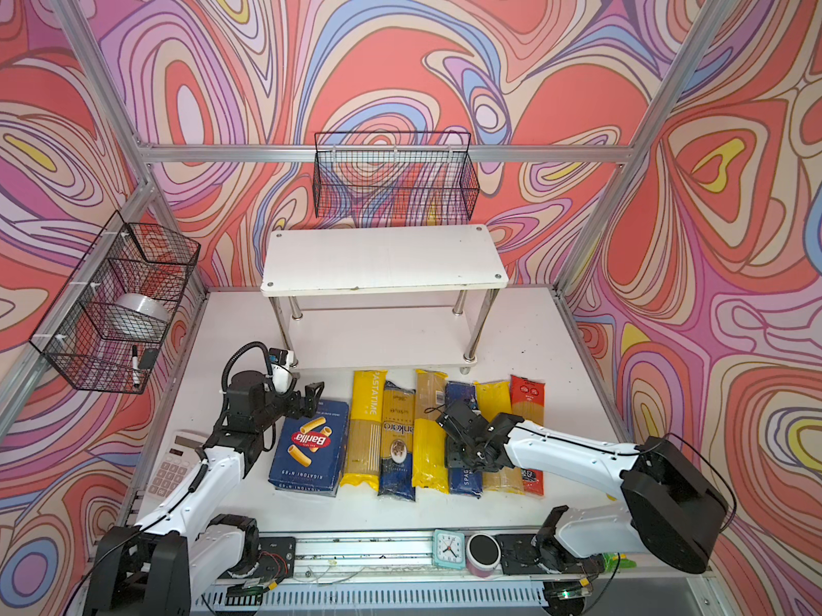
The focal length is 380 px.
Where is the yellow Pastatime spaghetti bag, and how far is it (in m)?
(365, 435), 0.892 m
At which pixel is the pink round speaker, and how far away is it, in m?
(483, 551), 0.710 m
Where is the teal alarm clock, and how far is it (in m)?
(448, 545), 0.747 m
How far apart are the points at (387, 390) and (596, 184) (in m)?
0.788
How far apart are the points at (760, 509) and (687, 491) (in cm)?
34.5
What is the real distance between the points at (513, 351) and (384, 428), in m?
0.452
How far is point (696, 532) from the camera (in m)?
0.429
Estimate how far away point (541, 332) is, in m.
1.135
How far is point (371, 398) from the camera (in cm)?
95.3
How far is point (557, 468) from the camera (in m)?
0.544
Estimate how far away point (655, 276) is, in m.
0.872
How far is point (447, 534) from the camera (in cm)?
75.7
